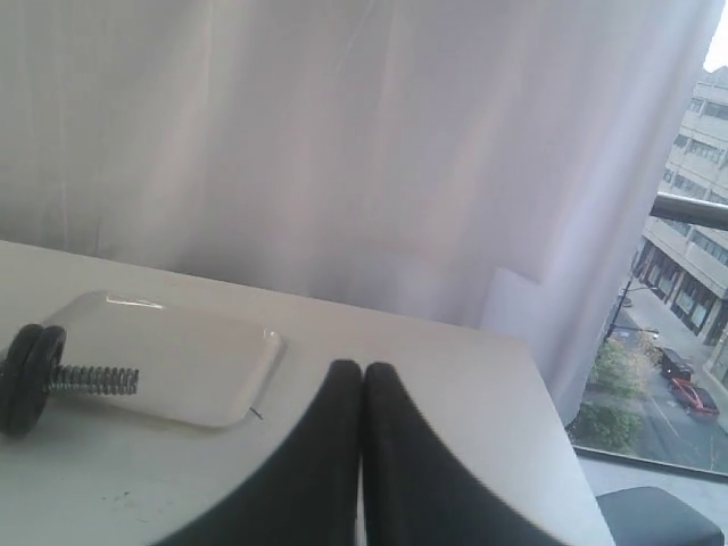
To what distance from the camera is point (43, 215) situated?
853mm

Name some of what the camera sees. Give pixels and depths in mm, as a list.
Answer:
- tray (193, 353): 642 mm

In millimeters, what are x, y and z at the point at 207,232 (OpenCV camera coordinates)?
(-229, -24, 833)

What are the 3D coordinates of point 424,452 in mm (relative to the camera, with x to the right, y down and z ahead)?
(9, 30, 82)

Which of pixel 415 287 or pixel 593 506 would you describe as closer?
pixel 593 506

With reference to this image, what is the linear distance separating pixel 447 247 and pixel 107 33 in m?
0.53

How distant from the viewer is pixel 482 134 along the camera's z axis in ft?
2.40

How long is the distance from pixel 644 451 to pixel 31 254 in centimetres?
167.4

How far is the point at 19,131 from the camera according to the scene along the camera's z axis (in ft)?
2.65

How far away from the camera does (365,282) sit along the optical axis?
0.83 m

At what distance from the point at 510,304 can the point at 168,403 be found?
0.49 metres

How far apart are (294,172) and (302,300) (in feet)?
0.59

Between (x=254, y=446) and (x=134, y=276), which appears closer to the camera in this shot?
(x=254, y=446)

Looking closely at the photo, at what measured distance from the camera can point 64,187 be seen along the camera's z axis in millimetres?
833

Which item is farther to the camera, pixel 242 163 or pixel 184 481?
pixel 242 163

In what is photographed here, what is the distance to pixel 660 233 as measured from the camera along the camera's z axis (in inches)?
69.24

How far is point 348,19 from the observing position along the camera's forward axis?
69.5 cm

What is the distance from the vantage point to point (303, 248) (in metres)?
0.82
